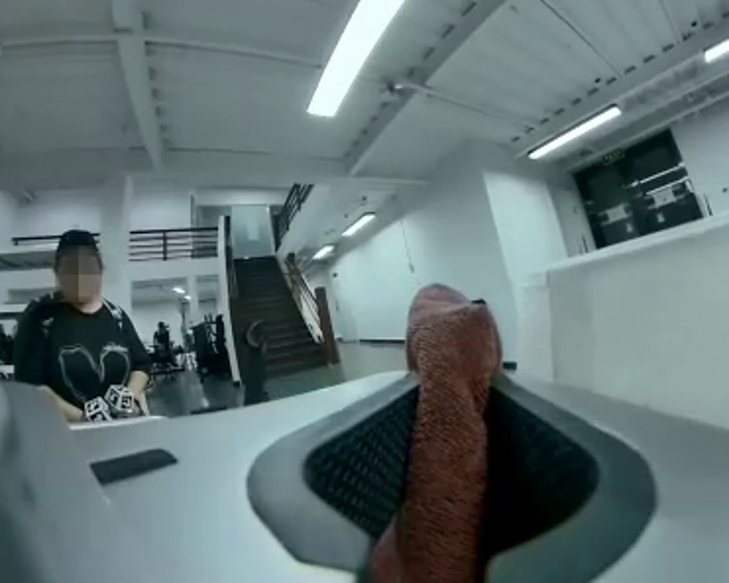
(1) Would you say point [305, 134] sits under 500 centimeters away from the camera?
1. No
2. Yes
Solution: 2
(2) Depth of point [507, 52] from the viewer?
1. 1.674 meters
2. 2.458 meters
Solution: 1
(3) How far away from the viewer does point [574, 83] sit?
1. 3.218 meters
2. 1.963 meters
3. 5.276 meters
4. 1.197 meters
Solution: 2
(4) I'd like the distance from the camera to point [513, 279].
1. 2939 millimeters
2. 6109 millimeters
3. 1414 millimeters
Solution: 1
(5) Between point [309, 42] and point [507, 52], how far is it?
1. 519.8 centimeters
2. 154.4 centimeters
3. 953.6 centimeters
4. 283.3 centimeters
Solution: 2
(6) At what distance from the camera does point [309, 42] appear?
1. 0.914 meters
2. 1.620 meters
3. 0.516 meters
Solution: 2
